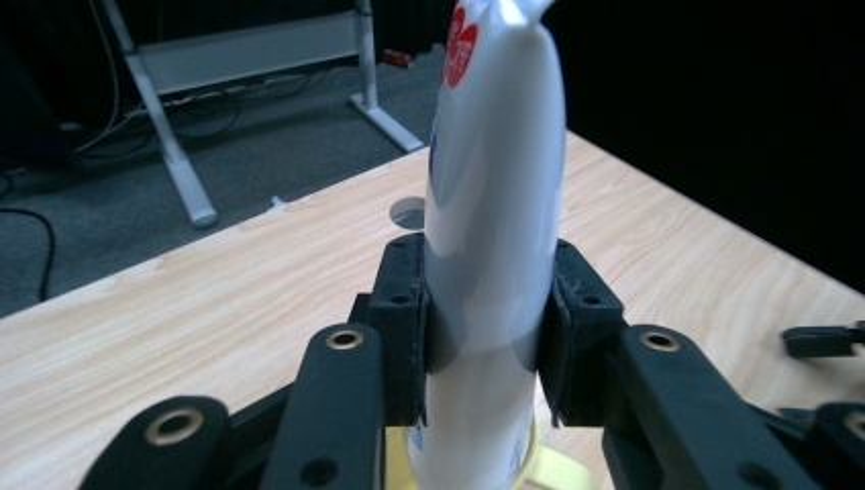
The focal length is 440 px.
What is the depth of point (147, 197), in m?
1.408
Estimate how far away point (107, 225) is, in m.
1.312
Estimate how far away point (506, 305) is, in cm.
7.7
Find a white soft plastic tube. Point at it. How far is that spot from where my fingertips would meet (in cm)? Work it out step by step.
Where the fingertips would meet: at (470, 274), depth ≈ 11.4 cm
White soft plastic tube: at (496, 156), depth ≈ 6.5 cm
Forward = object depth − fingertip depth = 6.5 − 11.4 = -4.9 cm
Right of the fingertips ≈ 0.0 cm
Down from the fingertips ≈ -2.1 cm
Total distance = √(forward² + right² + down²) = √((-4.9)² + 0.0² + (-2.1)²) = 5.3 cm
